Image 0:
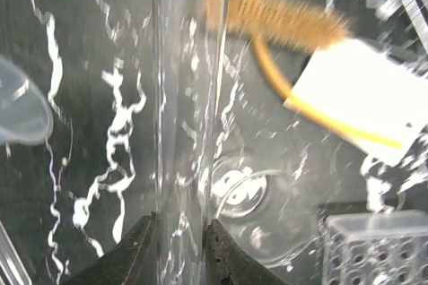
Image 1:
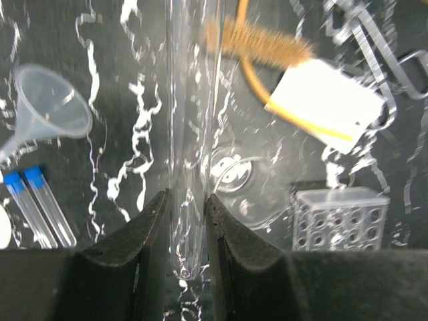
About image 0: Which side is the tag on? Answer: right
